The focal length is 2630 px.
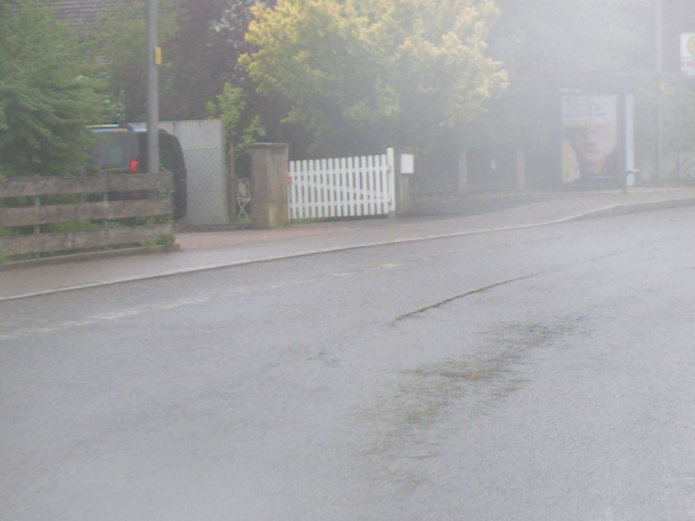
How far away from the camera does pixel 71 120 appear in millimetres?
28723

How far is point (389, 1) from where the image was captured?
45.7 meters

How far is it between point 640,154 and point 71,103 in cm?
2472

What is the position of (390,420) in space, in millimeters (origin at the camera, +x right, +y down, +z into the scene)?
(229, 846, 14053)

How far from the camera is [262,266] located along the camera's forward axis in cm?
2815

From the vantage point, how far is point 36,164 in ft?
94.5

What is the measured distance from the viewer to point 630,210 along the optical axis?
150 ft

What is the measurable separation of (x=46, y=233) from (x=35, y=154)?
5.50 ft

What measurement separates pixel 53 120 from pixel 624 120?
24.7 metres

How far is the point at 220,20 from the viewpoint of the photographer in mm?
56372

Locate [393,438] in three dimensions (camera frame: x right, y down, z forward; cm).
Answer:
(23, 87, 1307)

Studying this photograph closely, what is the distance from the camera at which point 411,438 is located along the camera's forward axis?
13114 millimetres

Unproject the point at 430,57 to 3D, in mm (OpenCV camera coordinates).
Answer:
(1394, -3396, 44229)

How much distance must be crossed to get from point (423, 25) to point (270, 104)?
12.8 meters

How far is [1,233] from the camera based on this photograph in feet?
87.4

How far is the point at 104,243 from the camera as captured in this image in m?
29.0

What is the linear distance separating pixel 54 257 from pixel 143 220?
4.43 metres
